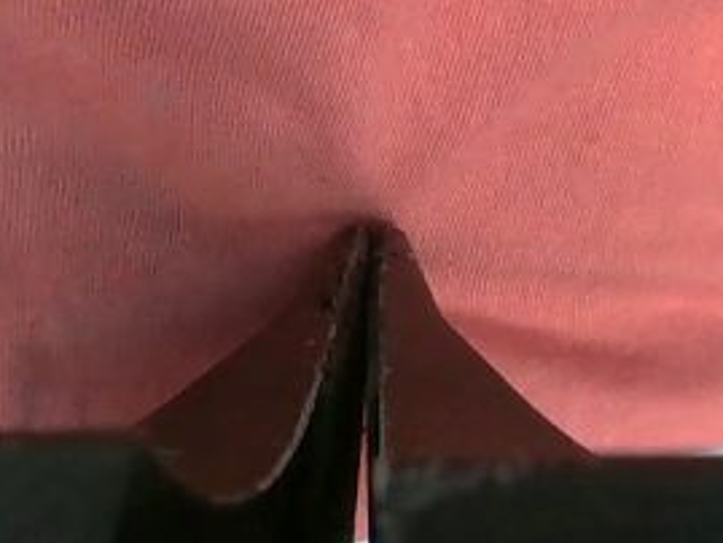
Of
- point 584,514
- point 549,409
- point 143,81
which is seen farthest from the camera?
point 549,409

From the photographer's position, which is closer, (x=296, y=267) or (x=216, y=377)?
(x=216, y=377)

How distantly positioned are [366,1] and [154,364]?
0.203 feet

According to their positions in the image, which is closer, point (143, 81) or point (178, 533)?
point (178, 533)

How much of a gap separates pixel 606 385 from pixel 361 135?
6.5 centimetres

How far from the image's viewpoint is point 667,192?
0.15 meters

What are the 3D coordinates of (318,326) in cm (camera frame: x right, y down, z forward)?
(-0.4, 0.5, 11.1)

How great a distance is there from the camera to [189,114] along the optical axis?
5.14 inches

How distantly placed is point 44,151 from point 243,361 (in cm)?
4.5

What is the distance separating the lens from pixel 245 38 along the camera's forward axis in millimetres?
124

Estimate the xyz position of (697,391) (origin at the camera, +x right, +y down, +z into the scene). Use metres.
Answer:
(0.057, 0.020, 0.179)

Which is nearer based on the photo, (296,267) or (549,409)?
(296,267)

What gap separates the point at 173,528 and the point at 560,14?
10.4 centimetres

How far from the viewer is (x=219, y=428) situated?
3.38 inches

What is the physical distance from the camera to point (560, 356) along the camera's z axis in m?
0.17

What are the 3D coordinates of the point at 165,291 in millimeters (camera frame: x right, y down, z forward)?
(-27, 2, 147)

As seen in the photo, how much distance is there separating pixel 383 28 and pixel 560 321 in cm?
6.1

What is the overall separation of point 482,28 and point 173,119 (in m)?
0.04

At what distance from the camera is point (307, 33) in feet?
0.41

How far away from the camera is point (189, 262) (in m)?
0.14

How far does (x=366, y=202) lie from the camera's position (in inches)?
5.73

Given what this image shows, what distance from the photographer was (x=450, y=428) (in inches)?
3.37

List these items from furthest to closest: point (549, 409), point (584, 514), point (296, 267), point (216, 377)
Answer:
point (549, 409) > point (296, 267) > point (216, 377) > point (584, 514)
